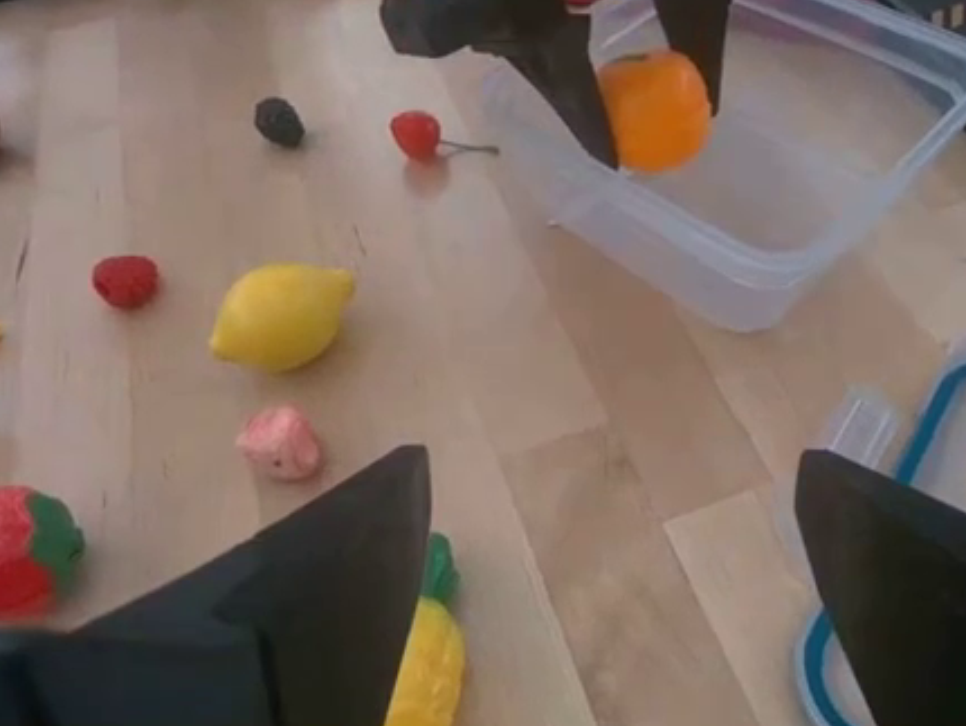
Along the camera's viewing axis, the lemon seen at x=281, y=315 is 11.5 inches out.
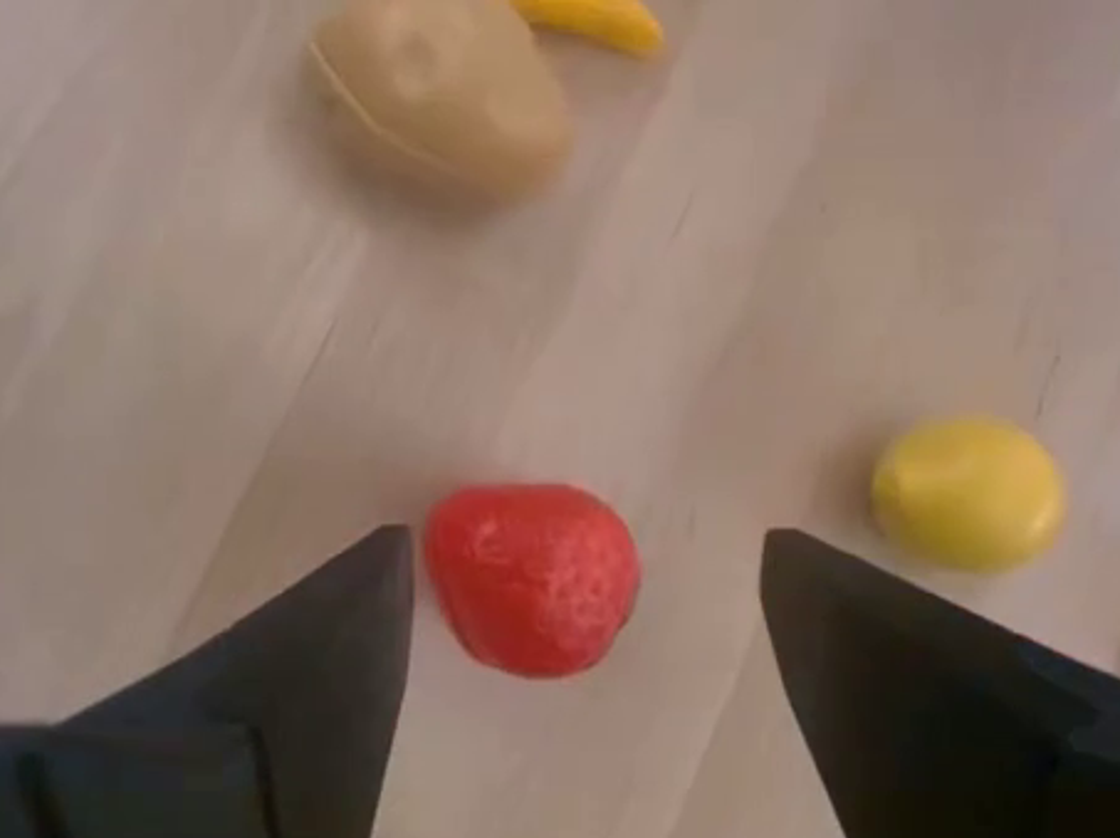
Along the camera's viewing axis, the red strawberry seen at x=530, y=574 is 6.3 inches out.
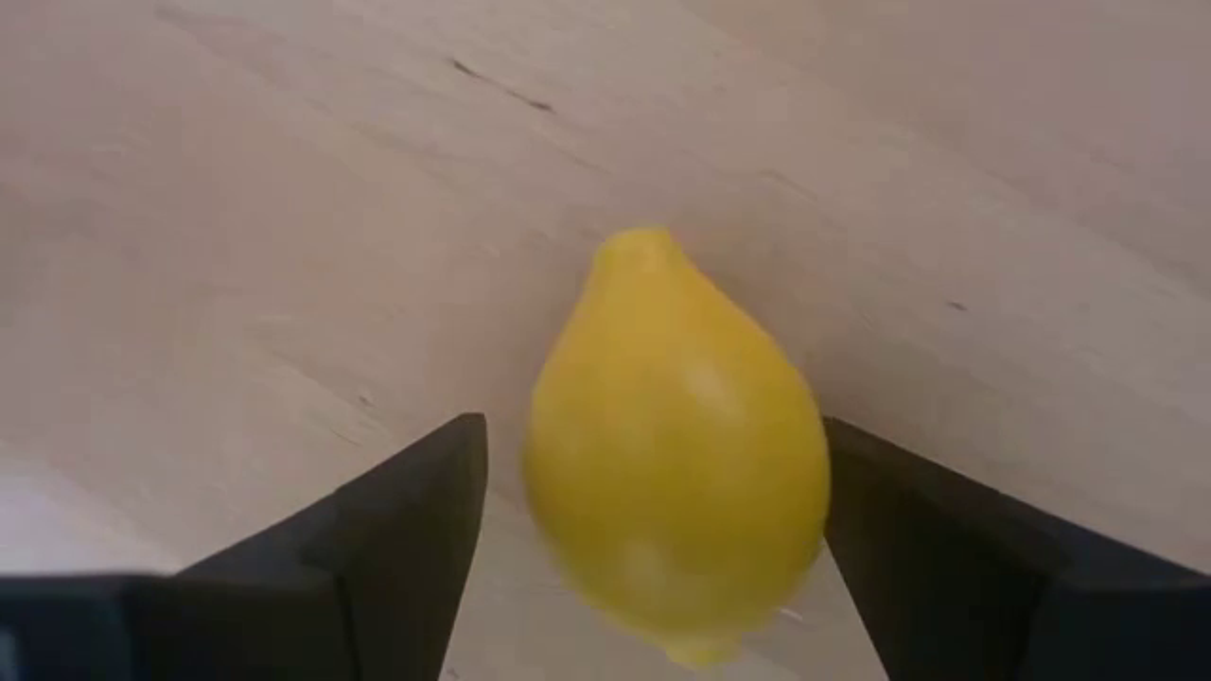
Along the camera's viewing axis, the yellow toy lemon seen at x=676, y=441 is 3.0 inches out.
